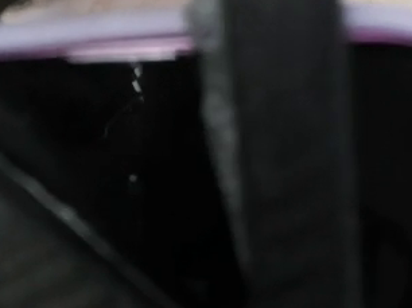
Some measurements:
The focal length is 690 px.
**Question:** What's the z-distance of the spot at pixel <361, 59> from the camera (inches)?
**Answer:** about 2.3 inches

**Question:** What's the z-distance of the spot at pixel <368, 22> from the camera (inches)?
**Answer:** about 2.3 inches

**Question:** What's the z-distance of the spot at pixel <146, 97> from the camera (inches)?
**Answer:** about 2.5 inches

**Question:** What's the z-distance of the spot at pixel <129, 30> from the camera (inches)?
**Answer:** about 2.4 inches

**Question:** What's the z-distance of the spot at pixel <99, 172> from the camera (inches)?
**Answer:** about 2.5 inches

**Question:** What's the z-distance of the spot at pixel <99, 113> from the camera (inches)?
**Answer:** about 2.5 inches

